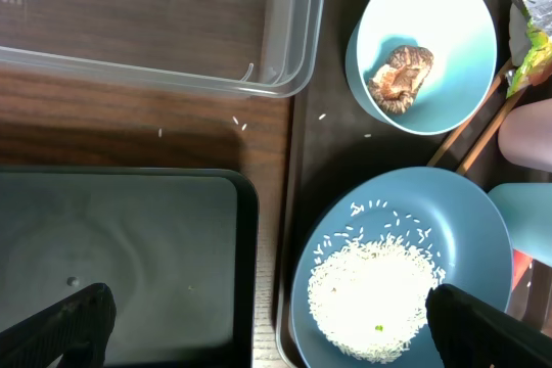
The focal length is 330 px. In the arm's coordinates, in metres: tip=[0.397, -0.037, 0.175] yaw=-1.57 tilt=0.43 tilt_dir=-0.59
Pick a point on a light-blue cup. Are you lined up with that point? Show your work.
Light-blue cup: pixel (549, 211)
Spot straight below the gripper: (216, 205)
Offset right in the image ≈ 0.249 m
Offset up in the image ≈ -0.001 m
Image right, in the arm's axes = (cos(yaw), sin(yaw)) = (cos(-1.57), sin(-1.57)) = (0.001, -1.000)
Image up, in the arm's axes = (-sin(yaw), cos(yaw)) = (1.000, 0.001)
Move = offset right · image right + offset up · image up = 0.249 · (0.001, -1.000) + (-0.001) · (1.000, 0.001) = (-0.001, -0.249) m
New position = tip + move = (0.397, -0.037) + (-0.001, -0.249) = (0.396, -0.286) m
Length of the move = √((-0.001)² + (-0.249)²) = 0.249 m
Lined up (within 0.02 m)? 0.249 ≥ 0.02, so no
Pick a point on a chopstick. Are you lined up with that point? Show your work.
Chopstick: pixel (447, 142)
Spot straight below the gripper: (216, 205)
Offset right in the image ≈ 0.210 m
Offset up in the image ≈ 0.053 m
Image right, in the arm's axes = (cos(yaw), sin(yaw)) = (cos(-1.57), sin(-1.57)) = (0.001, -1.000)
Image up, in the arm's axes = (-sin(yaw), cos(yaw)) = (1.000, 0.001)
Move = offset right · image right + offset up · image up = 0.210 · (0.001, -1.000) + 0.053 · (1.000, 0.001) = (0.053, -0.210) m
New position = tip + move = (0.397, -0.037) + (0.053, -0.210) = (0.450, -0.247) m
Length of the move = √(0.053² + (-0.210)²) = 0.217 m
Lined up (within 0.02 m)? 0.217 ≥ 0.02, so no
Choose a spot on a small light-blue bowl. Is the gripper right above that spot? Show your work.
Small light-blue bowl: pixel (447, 26)
Spot straight below the gripper: (216, 205)
Offset right in the image ≈ 0.187 m
Offset up in the image ≈ 0.148 m
Image right, in the arm's axes = (cos(yaw), sin(yaw)) = (cos(-1.57), sin(-1.57)) = (0.001, -1.000)
Image up, in the arm's axes = (-sin(yaw), cos(yaw)) = (1.000, 0.001)
Move = offset right · image right + offset up · image up = 0.187 · (0.001, -1.000) + 0.148 · (1.000, 0.001) = (0.148, -0.187) m
New position = tip + move = (0.397, -0.037) + (0.148, -0.187) = (0.545, -0.224) m
Length of the move = √(0.148² + (-0.187)²) = 0.238 m
Lined up (within 0.02 m)? 0.238 ≥ 0.02, so no
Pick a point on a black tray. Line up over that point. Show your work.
Black tray: pixel (146, 230)
Spot straight below the gripper: (216, 205)
Offset right in the image ≈ -0.055 m
Offset up in the image ≈ -0.018 m
Image right, in the arm's axes = (cos(yaw), sin(yaw)) = (cos(-1.57), sin(-1.57)) = (0.001, -1.000)
Image up, in the arm's axes = (-sin(yaw), cos(yaw)) = (1.000, 0.001)
Move = offset right · image right + offset up · image up = -0.055 · (0.001, -1.000) + (-0.018) · (1.000, 0.001) = (-0.018, 0.055) m
New position = tip + move = (0.397, -0.037) + (-0.018, 0.055) = (0.379, 0.018) m
Length of the move = √((-0.018)² + 0.055²) = 0.058 m
Lined up to begin with (within 0.02 m)? 0.058 ≥ 0.02, so no
